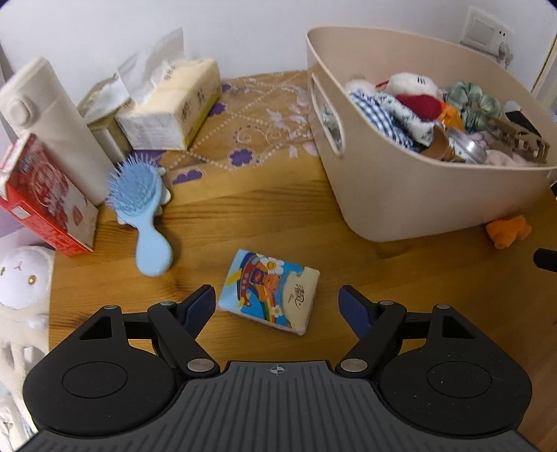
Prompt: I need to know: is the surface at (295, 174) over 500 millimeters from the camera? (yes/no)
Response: No.

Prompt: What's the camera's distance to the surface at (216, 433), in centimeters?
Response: 3.9 centimeters.

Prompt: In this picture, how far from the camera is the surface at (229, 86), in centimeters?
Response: 33.4 centimeters.

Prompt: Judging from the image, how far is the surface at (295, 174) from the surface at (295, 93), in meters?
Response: 0.150 meters.

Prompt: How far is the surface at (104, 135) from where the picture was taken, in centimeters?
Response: 23.0 centimeters.

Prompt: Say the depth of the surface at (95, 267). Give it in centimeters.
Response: 20.3 centimeters.

